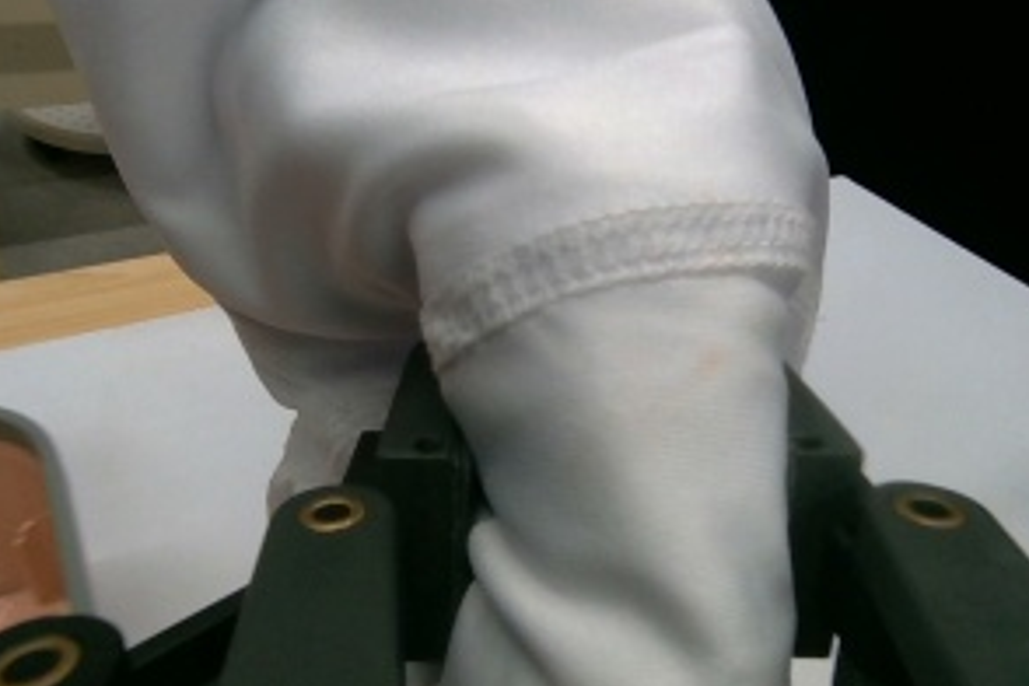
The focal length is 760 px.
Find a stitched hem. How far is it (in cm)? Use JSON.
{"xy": [659, 243], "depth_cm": 6.9}
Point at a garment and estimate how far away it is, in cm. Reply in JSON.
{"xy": [460, 127], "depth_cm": 7.3}
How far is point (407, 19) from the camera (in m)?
0.077
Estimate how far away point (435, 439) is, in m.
0.079
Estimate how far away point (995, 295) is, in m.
0.549
